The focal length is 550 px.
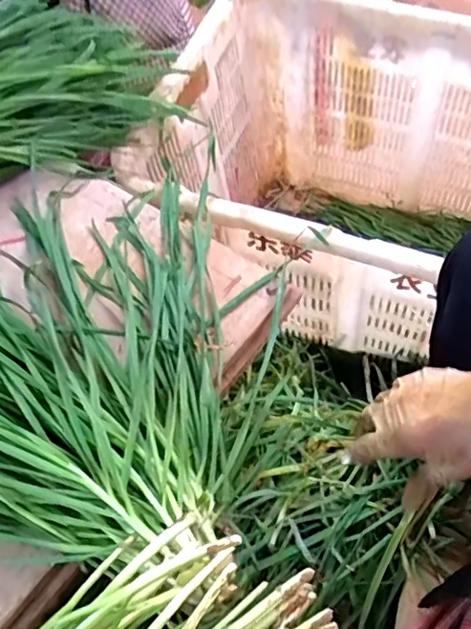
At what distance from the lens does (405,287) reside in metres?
0.666

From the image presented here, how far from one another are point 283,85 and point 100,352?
708 mm

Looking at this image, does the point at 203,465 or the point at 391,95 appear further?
the point at 391,95

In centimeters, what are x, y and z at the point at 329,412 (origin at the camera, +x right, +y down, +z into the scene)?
(11.1, 11.7, 62.8)

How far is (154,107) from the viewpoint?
0.759 meters

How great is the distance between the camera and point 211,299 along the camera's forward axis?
55.8cm

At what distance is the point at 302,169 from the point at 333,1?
0.305m

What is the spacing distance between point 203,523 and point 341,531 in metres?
0.192

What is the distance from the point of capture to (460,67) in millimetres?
879

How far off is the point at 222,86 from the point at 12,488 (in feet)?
2.384

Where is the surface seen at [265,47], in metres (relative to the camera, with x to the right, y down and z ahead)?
(0.058, -0.430, 1.007)

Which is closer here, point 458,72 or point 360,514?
point 360,514

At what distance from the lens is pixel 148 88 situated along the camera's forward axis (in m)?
0.806

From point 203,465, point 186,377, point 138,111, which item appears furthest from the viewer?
point 138,111

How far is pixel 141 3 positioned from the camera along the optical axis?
979mm

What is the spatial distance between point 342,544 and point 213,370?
0.221m

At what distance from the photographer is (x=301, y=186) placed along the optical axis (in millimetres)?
1179

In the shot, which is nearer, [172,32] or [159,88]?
[159,88]

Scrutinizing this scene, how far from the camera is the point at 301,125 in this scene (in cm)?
107.9

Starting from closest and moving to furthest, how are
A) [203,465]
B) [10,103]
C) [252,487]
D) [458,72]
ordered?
[203,465] < [252,487] < [10,103] < [458,72]

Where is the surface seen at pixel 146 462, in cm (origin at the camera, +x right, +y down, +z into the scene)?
(-6.5, 11.3, 41.1)

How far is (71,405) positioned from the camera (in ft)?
1.473

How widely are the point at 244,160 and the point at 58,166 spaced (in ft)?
1.670
